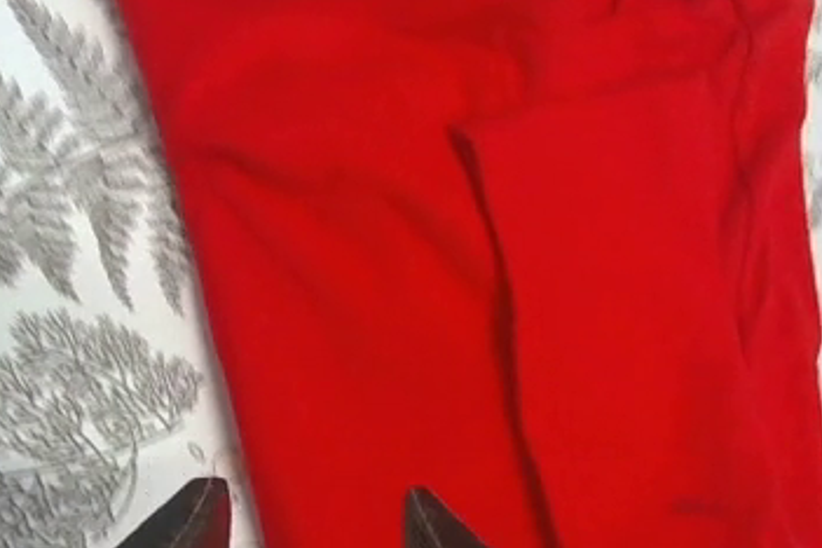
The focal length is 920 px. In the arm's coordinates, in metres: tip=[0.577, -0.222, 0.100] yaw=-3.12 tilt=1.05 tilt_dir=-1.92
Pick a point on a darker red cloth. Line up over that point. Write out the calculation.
Darker red cloth: pixel (478, 94)
Where the gripper would land: (134, 484)
Error right in the picture ≈ 0.091 m
Error up in the picture ≈ 0.106 m
Picture right, in the arm's axes = (cos(yaw), sin(yaw)) = (cos(-3.12), sin(-3.12)) = (-1.000, -0.022)
Picture up, in the arm's axes = (-sin(yaw), cos(yaw)) = (0.022, -1.000)
Move = error right × picture right + error up × picture up = 0.091 × (-1.000, -0.022) + 0.106 × (0.022, -1.000) = (-0.089, -0.108) m
Target = tip + move = (0.577, -0.222) + (-0.089, -0.108) = (0.488, -0.330) m
Length of the move = √((-0.089)² + (-0.108)²) = 0.140 m
Lined up to begin with (within 0.02 m)? 0.140 ≥ 0.02, so no
